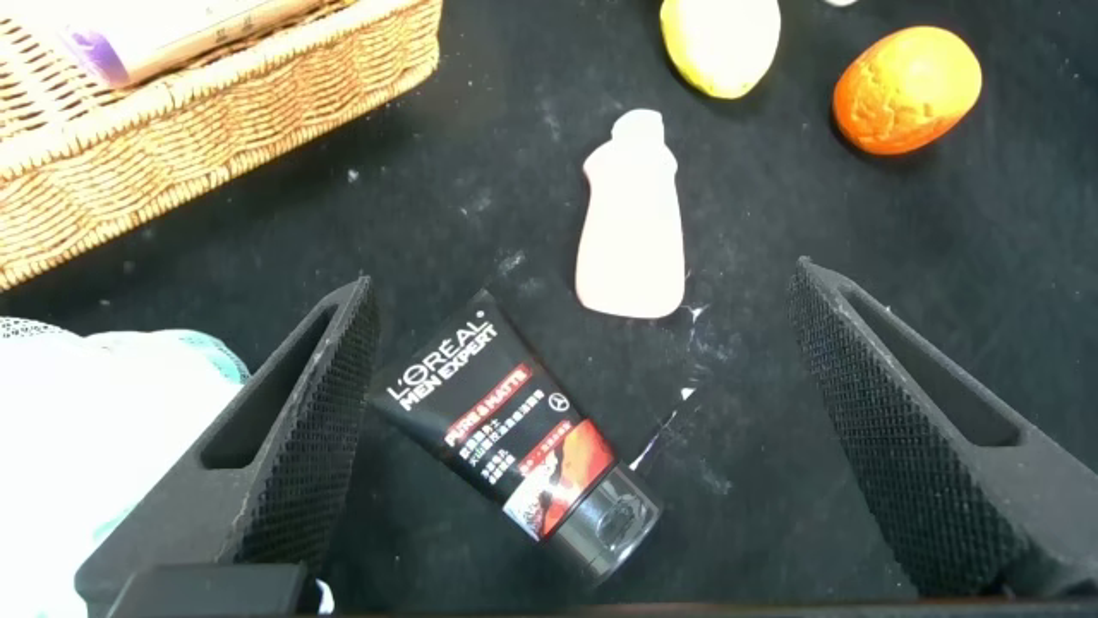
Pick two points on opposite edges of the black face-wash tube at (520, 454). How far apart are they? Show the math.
Actual span: about 12.2 cm
Edge pixels: (428, 344), (615, 568)
Span in the image = sqrt((615 - 428)^2 + (568 - 344)^2) = 292 px
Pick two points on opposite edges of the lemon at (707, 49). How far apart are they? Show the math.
Actual span: about 6.3 cm
Edge pixels: (668, 49), (776, 49)
Span in the image = 776 - 668 = 108 px
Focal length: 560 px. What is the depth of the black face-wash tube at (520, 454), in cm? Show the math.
Depth = focal length * actual span / span in the image = 560 * 12.2 / 292 = 23.4 cm
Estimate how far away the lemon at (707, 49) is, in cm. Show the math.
Depth = focal length * actual span / span in the image = 560 * 6.3 / 108 = 32.7 cm
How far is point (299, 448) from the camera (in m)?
0.080
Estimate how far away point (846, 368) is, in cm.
9.9
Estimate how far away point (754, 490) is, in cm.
27.8
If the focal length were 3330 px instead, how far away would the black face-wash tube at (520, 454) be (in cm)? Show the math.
Depth = focal length * actual span / span in the image = 3330 * 12.2 / 292 = 139.1 cm
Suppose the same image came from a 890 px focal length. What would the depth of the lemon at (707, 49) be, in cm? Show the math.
Depth = focal length * actual span / span in the image = 890 * 6.3 / 108 = 51.9 cm
